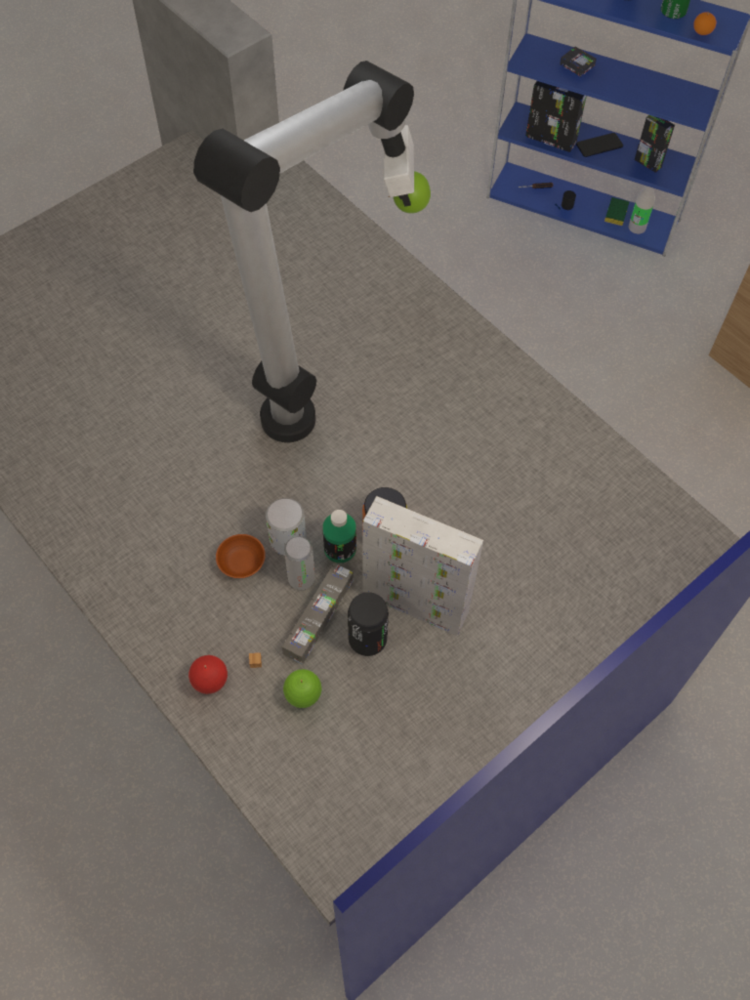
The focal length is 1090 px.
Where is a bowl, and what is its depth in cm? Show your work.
Location: (240, 556)
Edge pixels: (216, 556), (265, 556)
Size in the image = 265 - 216 = 49 px
True size ~ 9.6 cm
Depth = focal length * true size / size in the image = 1090 * 9.6 / 49 = 213.6 cm
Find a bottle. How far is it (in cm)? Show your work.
Location: (339, 537)
Edge pixels: (323, 536), (355, 536)
Size in the image = 355 - 323 = 32 px
True size ~ 6.2 cm
Depth = focal length * true size / size in the image = 1090 * 6.2 / 32 = 211.2 cm
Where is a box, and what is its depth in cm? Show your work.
Location: (317, 613)
Edge pixels: (291, 657), (344, 569)
Size in the image = sqrt((344 - 291)**2 + (657 - 569)**2) = 103 px
True size ~ 20.4 cm
Depth = focal length * true size / size in the image = 1090 * 20.4 / 103 = 215.9 cm
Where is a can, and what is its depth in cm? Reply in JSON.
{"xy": [300, 562], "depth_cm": 202.6}
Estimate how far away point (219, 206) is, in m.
2.642
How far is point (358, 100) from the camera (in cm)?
188.2
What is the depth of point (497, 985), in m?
2.559
